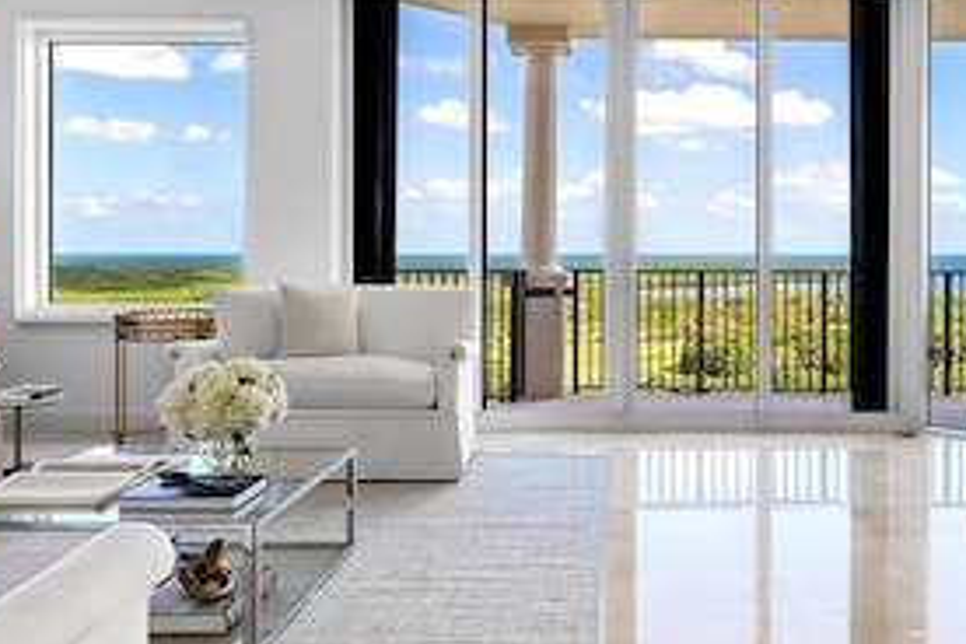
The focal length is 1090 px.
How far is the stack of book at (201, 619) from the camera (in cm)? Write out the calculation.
Opposite edges: (149, 609), (277, 592)
True size ≈ 34.3 cm
Size in pixels = √((277 − 149)² + (609 − 592)²) = 129 px
Depth = focal length × true size / size in pixels = 1090 × 34.3 / 129 = 289.8 cm
